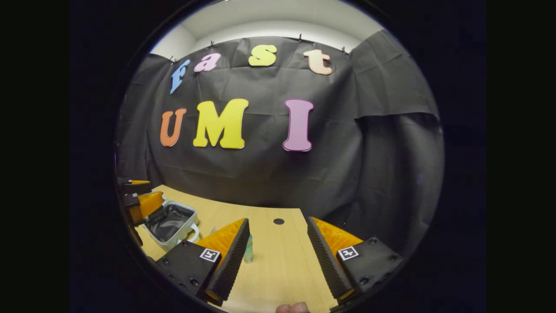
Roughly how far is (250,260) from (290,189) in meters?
0.476

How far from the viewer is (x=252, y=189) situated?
72.3 cm

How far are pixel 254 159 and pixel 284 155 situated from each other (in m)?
0.153

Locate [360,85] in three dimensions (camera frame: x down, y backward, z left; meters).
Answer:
(-0.565, -0.683, -0.550)

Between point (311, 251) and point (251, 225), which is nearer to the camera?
point (311, 251)

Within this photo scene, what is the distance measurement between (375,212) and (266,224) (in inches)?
24.69

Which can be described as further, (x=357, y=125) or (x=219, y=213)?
(x=357, y=125)

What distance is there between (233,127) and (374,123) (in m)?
0.824

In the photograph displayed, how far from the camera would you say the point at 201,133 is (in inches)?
26.94

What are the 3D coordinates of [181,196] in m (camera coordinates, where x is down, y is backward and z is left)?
(0.274, -0.689, 0.632)

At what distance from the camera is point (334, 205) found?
76.2 centimetres

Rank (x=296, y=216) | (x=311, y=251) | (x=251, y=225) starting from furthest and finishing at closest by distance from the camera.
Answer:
(x=296, y=216) → (x=251, y=225) → (x=311, y=251)

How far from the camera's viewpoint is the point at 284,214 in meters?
0.656

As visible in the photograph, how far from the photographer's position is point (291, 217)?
2.070 ft

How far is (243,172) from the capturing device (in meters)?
0.701

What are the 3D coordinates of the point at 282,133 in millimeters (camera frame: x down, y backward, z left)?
(-144, -673, -14)

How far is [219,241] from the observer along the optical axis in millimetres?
84

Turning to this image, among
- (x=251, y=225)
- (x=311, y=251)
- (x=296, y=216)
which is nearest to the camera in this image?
(x=311, y=251)

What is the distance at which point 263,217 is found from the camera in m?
0.616

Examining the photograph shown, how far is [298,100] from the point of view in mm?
665

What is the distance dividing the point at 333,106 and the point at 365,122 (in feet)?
0.822

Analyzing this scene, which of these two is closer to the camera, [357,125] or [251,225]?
[251,225]

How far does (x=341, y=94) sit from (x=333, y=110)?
0.482 ft
